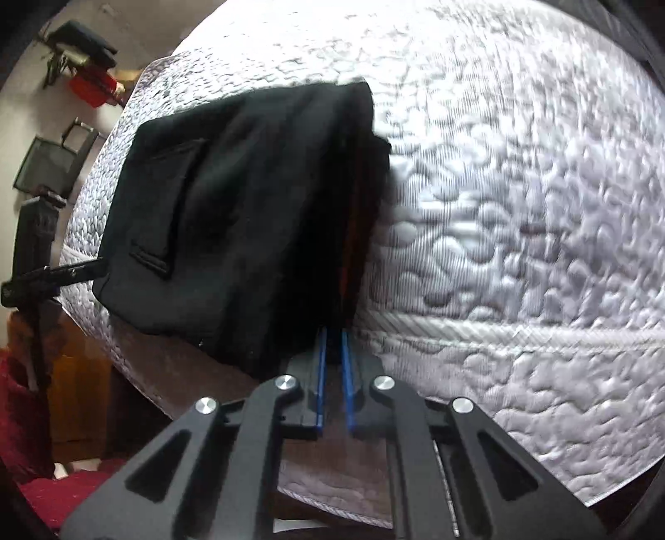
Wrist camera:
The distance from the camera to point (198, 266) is 13.8 cm.
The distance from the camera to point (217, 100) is 13.5 cm.
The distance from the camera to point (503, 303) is 12.8 cm.
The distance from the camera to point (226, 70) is 28.1 cm.
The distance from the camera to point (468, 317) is 13.4 cm.
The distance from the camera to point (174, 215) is 14.7 cm.
